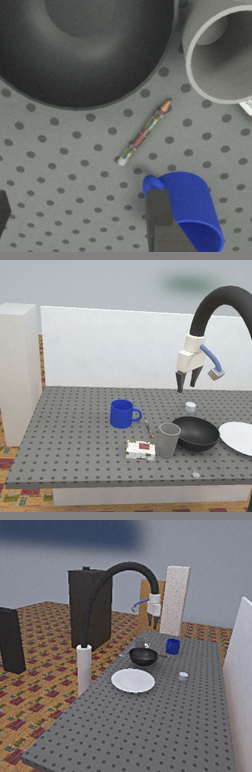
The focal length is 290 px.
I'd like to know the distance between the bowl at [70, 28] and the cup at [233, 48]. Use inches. 6.1
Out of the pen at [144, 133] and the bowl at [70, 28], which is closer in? bowl
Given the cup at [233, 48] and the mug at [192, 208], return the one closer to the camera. cup
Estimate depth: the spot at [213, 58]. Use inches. 10.4
